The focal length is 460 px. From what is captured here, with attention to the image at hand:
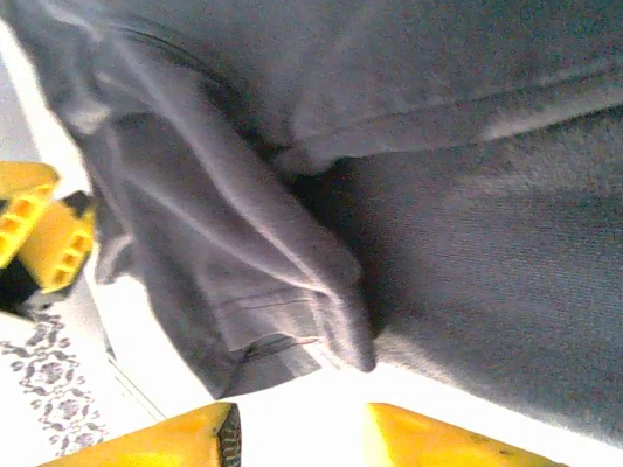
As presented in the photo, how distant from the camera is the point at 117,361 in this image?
57.1 cm

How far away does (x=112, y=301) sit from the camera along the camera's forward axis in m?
0.469

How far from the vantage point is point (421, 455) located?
2.68 inches

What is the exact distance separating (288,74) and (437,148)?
0.156 ft

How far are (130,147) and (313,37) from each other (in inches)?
5.12

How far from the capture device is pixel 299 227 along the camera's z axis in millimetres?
131

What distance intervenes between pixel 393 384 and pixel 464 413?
31 mm

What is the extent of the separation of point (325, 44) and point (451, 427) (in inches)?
3.78

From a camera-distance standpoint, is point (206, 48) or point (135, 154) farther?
point (135, 154)

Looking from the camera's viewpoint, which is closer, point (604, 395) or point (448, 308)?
point (604, 395)

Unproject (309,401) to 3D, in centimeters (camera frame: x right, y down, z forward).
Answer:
(-0.1, 8.7, 23.6)

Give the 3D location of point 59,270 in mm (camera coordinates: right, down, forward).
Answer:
(-157, 23, 280)

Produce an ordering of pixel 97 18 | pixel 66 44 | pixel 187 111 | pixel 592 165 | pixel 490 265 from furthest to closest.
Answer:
pixel 66 44 > pixel 97 18 > pixel 187 111 > pixel 490 265 > pixel 592 165

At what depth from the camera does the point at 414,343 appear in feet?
0.479

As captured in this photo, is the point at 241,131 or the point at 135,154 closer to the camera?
the point at 241,131

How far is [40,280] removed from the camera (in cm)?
26.7

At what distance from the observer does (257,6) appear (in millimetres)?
134

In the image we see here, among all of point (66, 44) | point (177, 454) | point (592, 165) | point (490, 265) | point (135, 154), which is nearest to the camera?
point (177, 454)

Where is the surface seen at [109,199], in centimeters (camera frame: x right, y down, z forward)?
(-12.3, -2.1, 27.6)

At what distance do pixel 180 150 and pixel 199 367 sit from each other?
0.118m

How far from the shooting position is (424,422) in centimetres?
7.9

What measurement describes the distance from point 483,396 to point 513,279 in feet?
0.130

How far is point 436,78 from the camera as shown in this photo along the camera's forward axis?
4.12 inches
